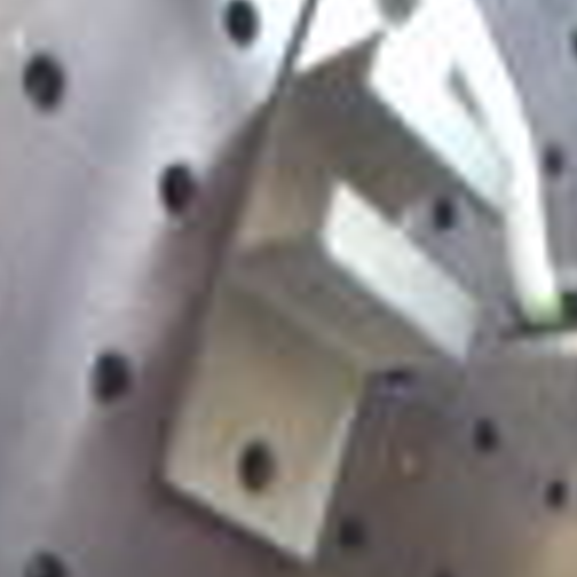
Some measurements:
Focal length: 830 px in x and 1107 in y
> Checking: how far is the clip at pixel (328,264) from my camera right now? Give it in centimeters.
11.3 centimetres.
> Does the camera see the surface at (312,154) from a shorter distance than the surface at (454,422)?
Yep.
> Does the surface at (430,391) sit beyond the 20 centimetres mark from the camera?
Nope.
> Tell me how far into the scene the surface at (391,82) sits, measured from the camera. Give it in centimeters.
11.6 centimetres.
